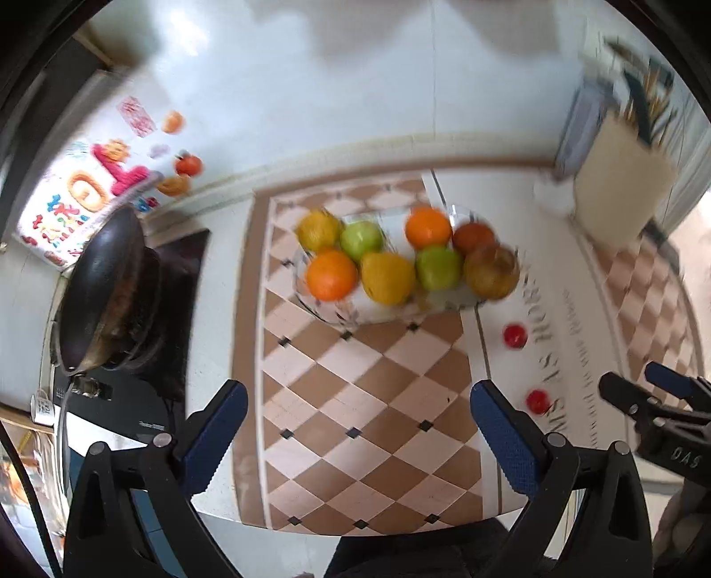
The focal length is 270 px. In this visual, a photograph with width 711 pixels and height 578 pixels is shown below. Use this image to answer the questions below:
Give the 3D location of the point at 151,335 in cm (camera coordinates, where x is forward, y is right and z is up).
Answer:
(35.7, -34.4, -5.6)

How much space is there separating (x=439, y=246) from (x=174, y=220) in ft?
1.796

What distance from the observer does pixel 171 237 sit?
1.581ft

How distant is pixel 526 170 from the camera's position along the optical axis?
40.2 cm

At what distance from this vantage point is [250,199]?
47.1 cm

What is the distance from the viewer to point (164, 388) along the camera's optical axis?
34.3cm

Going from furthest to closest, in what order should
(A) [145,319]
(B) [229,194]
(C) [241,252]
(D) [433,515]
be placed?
(B) [229,194], (C) [241,252], (A) [145,319], (D) [433,515]

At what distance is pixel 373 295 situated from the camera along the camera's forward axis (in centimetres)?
30.1

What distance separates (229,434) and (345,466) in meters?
0.239

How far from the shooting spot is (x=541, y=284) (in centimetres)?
31.9

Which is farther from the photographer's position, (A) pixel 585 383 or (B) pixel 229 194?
(B) pixel 229 194

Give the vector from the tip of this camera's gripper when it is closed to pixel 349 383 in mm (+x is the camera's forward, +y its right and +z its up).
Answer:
(184, -9, -62)

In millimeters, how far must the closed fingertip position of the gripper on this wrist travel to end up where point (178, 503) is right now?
100

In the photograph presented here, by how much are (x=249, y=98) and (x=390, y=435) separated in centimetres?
49.9

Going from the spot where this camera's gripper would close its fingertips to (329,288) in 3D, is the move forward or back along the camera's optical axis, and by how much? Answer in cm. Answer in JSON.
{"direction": "forward", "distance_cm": 18.0}

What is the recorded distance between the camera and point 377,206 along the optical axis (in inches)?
16.16

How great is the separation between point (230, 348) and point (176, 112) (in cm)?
38.9

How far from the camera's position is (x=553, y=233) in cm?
34.5

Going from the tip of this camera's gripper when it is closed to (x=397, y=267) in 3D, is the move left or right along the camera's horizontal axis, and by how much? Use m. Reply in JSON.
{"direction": "right", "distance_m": 0.044}

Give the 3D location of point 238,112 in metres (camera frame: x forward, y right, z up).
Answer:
(0.318, -0.185, 0.295)

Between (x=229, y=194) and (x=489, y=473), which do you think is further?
(x=229, y=194)

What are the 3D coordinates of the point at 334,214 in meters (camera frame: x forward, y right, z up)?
(0.419, -0.037, 0.140)

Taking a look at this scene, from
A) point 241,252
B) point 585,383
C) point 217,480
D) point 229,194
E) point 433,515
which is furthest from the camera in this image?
point 229,194

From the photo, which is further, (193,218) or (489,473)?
(193,218)

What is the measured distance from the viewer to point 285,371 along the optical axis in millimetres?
332

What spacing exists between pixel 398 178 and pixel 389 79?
175mm

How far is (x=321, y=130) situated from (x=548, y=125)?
16.90 inches
